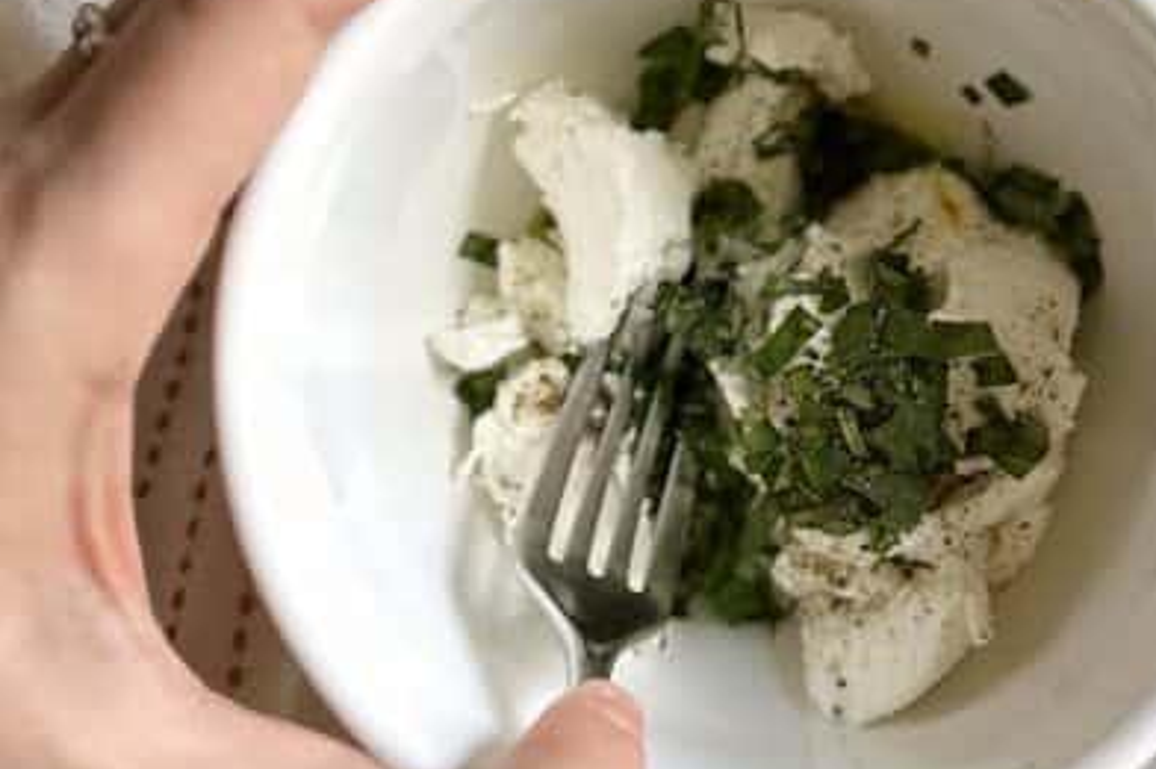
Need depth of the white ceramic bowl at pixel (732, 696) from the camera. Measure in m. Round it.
0.58
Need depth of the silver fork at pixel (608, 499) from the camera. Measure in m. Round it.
0.58
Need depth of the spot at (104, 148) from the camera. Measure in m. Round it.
0.55
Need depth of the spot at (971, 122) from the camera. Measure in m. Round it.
0.59
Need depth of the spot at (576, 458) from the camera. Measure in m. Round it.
0.58
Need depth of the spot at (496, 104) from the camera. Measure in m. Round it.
0.58
